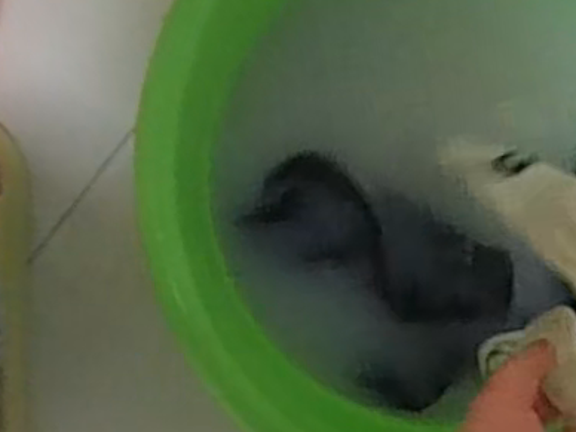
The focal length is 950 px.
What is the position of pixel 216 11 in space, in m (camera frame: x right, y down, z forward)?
(-0.038, -0.104, 0.498)

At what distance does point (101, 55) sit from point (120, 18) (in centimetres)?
2.8

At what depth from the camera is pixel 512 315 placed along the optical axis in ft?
1.960

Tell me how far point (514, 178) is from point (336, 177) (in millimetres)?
114

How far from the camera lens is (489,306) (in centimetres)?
59.6

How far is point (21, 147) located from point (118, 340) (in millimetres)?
143

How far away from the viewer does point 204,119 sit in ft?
1.686

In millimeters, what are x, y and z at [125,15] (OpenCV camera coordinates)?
(-109, -133, 644)

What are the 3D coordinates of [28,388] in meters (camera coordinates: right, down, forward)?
(-0.170, 0.113, 0.607)

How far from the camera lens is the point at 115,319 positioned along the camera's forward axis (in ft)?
2.075

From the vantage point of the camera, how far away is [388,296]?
0.590 metres

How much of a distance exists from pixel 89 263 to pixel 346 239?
0.566ft

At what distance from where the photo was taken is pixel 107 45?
64.1cm

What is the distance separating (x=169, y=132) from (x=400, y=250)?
0.583ft

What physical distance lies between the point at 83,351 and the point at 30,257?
0.073 metres

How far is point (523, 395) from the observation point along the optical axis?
403 millimetres

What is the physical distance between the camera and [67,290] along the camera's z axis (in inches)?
24.42

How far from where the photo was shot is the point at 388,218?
1.960 ft
